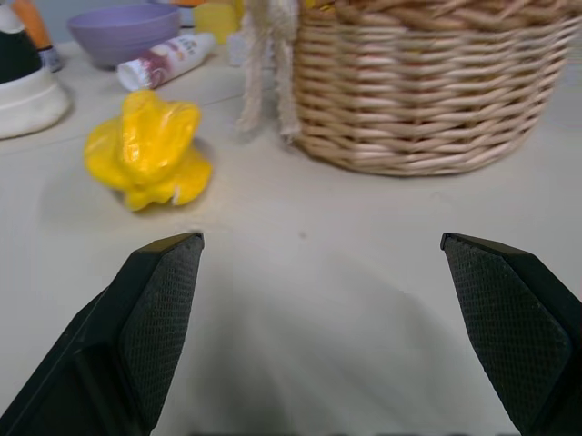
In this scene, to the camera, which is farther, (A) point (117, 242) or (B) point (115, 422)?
(A) point (117, 242)

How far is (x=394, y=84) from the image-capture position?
0.634 feet

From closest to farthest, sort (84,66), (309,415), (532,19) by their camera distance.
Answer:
1. (309,415)
2. (532,19)
3. (84,66)

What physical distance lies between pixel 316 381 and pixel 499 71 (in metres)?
0.184

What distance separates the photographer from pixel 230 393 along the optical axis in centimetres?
12.5

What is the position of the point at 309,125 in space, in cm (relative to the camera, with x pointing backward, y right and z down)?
(-23.6, 1.3, -6.2)

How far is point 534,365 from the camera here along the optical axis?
0.212ft

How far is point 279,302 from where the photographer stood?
6.08 inches

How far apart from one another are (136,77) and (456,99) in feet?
1.019

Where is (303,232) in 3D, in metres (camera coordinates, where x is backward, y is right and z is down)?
(-0.192, 0.007, 0.007)

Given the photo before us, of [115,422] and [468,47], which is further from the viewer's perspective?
[468,47]

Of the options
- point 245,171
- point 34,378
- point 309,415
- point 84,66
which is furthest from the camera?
point 84,66

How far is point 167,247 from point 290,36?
0.553 feet

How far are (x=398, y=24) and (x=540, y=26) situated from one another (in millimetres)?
75

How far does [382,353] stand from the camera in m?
0.134

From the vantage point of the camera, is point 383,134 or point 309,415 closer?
point 309,415

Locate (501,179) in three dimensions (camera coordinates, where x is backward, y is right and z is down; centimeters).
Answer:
(-22.0, 13.1, -2.5)

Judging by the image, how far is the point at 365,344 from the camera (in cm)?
13.8

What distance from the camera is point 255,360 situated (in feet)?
0.442

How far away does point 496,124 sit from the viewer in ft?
0.702

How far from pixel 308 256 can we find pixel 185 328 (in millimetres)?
93

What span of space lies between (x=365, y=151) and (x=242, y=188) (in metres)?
0.080

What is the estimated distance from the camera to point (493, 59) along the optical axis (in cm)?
18.1
